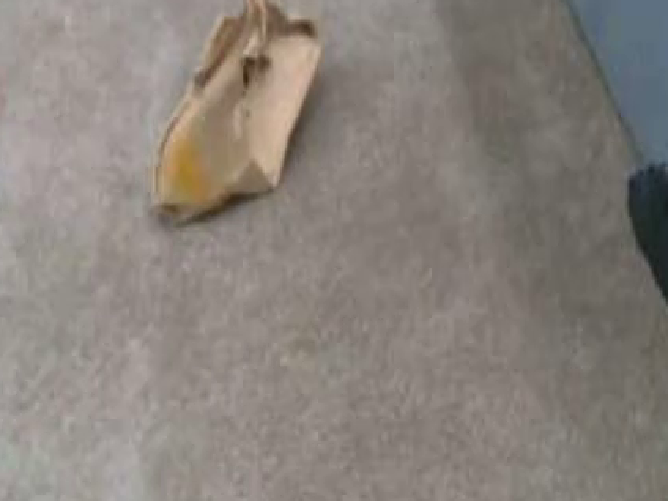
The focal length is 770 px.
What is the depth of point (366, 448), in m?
0.460
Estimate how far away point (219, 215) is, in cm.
59.4
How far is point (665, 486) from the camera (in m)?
0.423
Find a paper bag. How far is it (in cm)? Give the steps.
Position in the image: (229, 129)
Opposite edges: (191, 85), (290, 132)
Span in pixels = sqrt((290 - 191)**2 + (132 - 85)**2) = 110 px
True span ~ 8.9 cm
Distance from the camera = focal length * true span / span in pixels = 770 * 8.9 / 110 = 62.3 cm
